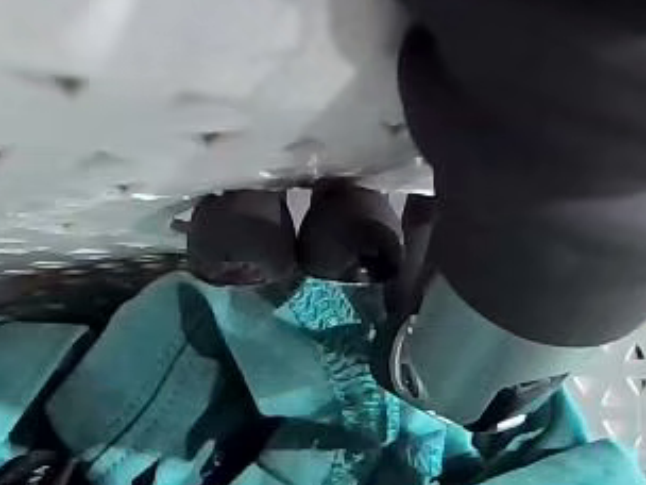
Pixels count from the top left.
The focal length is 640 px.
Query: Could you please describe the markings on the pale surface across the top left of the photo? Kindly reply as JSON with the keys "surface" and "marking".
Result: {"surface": "pale grey surface at the top left", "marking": "small dark spots spaced apart"}
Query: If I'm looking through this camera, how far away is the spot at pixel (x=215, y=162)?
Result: Roughly 9.5 cm
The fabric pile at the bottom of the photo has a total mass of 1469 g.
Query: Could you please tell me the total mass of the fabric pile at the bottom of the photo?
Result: The fabric pile has a total mass of 1469 g.
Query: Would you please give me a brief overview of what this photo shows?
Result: This is a close-up view of crumpled teal fabric lying beneath a pale grey surface with small dark spots. A large, dark rounded part fills the right side, and smaller dark rounded shapes sit near the middle.
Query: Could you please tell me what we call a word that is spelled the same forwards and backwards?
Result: A palindrome
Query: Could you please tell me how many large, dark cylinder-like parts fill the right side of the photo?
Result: There is one large, dark cylinder-like part on the right side.
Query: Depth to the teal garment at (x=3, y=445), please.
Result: Roughly 13.6 cm
